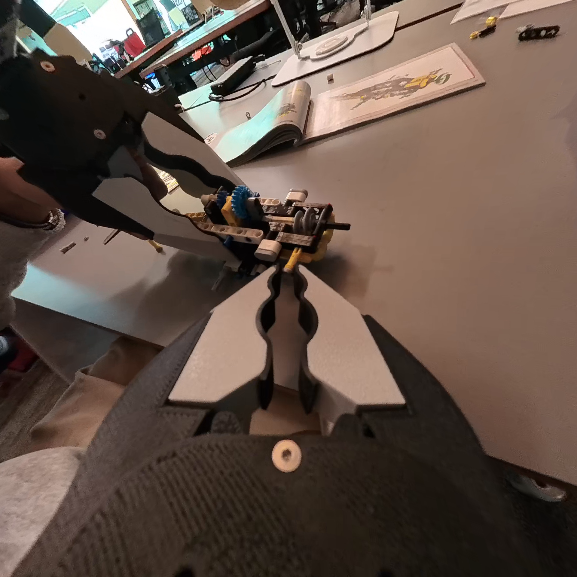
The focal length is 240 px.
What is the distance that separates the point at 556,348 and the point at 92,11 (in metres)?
7.074

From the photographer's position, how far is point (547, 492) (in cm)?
45.1

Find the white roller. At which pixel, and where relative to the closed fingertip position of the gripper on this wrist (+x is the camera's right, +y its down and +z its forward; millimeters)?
(268, 248), offset (-13, -12, 6)

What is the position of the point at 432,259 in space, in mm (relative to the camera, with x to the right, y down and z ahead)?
(92, -19, 155)

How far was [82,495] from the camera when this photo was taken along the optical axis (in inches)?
1.86

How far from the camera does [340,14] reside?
3412 millimetres

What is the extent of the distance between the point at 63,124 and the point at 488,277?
262 mm

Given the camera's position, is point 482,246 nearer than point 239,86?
Yes

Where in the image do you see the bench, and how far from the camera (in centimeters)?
(437, 218), 17.0 centimeters

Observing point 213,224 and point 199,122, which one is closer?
point 213,224

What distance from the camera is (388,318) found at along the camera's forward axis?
0.474 ft

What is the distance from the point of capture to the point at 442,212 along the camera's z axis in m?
0.171

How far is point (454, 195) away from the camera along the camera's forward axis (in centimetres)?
17.6

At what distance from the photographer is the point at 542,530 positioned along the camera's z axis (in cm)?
49.5

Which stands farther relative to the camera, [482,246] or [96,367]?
[96,367]

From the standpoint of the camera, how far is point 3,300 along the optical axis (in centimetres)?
23.4

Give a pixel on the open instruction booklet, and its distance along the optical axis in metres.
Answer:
(281, 118), 0.297 metres

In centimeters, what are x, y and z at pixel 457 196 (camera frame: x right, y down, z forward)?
(12.2, -6.6, 17.5)

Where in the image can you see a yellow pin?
[291,257]

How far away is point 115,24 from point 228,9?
6227 millimetres

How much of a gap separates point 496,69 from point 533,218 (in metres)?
0.211
